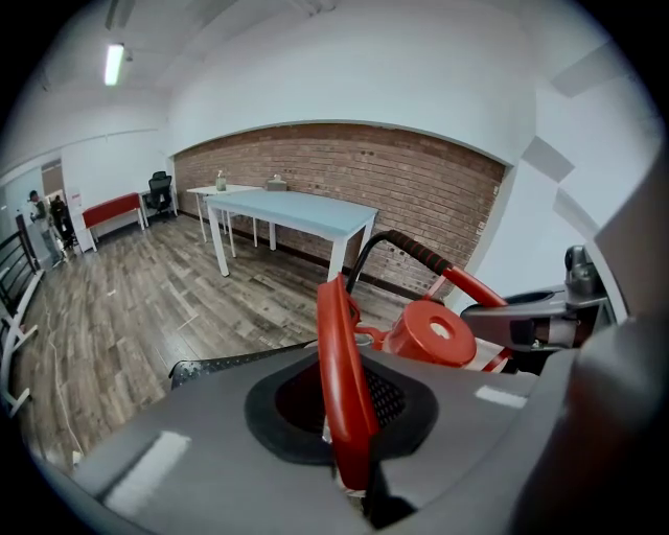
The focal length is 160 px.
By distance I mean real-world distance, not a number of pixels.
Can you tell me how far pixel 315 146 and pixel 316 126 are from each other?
18.5 cm

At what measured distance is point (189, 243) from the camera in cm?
169.0

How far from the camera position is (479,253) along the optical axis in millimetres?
966

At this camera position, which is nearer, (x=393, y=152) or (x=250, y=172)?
(x=393, y=152)

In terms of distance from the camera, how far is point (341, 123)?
102.9 cm

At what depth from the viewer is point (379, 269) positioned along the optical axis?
1.47m

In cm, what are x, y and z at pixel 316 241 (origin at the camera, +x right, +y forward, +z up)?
(-19.1, 163.2, 27.4)

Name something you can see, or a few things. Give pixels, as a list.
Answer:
- cap [434,332]

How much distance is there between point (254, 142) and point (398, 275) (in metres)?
2.13

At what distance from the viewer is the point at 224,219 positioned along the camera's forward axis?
6.542ft

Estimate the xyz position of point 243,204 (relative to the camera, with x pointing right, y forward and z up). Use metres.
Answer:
(-0.541, 0.817, 0.378)

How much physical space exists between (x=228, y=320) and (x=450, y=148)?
6.601 ft

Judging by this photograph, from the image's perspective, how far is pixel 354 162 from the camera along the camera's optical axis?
1147 millimetres

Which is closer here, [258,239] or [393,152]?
[393,152]

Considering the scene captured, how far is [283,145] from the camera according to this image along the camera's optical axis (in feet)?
4.24

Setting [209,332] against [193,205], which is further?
[193,205]

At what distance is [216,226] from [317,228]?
97.5 centimetres

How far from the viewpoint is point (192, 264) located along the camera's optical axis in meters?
1.36
